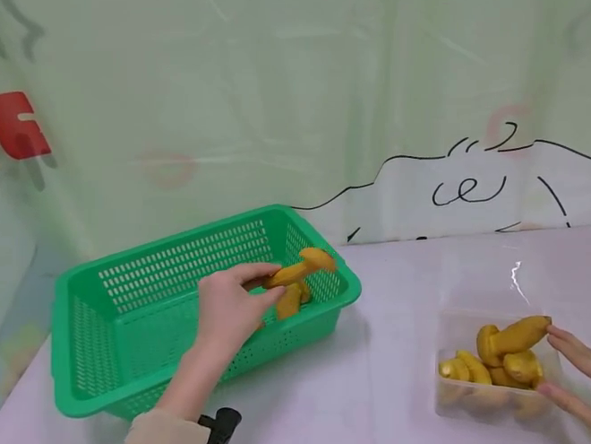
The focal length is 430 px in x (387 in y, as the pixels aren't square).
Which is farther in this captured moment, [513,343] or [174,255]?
[174,255]

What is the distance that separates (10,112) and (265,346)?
48.2cm

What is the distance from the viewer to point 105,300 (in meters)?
0.653

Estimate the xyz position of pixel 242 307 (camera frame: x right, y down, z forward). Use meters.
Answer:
(-0.051, 0.092, 0.427)

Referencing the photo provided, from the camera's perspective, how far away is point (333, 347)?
569 millimetres

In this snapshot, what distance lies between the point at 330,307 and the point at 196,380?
179 mm

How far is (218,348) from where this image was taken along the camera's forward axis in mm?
402

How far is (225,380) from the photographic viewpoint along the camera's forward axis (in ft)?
1.765

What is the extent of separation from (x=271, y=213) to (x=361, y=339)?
0.258 meters

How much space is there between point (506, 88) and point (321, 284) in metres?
0.379

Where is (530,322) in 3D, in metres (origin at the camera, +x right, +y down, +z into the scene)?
(0.257, 0.122, 0.450)

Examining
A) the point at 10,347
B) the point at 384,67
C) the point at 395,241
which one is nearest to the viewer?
the point at 384,67

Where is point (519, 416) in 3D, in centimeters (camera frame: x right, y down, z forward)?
(24.1, 23.2, 44.6)

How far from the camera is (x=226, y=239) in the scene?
2.278 ft

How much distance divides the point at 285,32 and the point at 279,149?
0.577 feet

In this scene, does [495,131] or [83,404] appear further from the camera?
[495,131]

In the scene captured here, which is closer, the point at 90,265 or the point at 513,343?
the point at 513,343

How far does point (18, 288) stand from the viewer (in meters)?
0.611

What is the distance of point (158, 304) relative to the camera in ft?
2.270

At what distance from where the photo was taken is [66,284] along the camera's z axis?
1.970 feet

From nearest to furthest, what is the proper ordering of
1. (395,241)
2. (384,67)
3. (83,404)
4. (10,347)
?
1. (83,404)
2. (384,67)
3. (10,347)
4. (395,241)

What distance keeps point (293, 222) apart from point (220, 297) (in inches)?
10.76

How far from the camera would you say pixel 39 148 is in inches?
25.57
